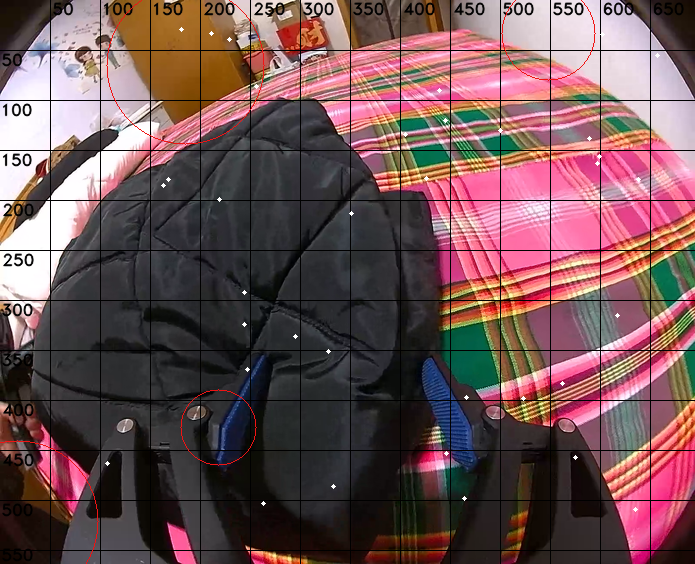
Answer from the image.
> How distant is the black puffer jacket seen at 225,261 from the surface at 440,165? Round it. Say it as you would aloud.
twenty centimetres
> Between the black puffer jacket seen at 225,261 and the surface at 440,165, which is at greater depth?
the surface at 440,165
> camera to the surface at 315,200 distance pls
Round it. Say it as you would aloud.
thirteen centimetres
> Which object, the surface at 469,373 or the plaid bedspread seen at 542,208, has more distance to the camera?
the plaid bedspread seen at 542,208
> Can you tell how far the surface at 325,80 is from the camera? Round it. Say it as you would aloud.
forty-nine centimetres
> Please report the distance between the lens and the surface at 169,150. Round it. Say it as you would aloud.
sixty-three centimetres
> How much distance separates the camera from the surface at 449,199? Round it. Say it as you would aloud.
nineteen centimetres
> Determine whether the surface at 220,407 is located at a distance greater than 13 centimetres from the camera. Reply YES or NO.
NO
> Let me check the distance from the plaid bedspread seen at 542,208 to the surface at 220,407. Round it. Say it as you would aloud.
twenty-three centimetres
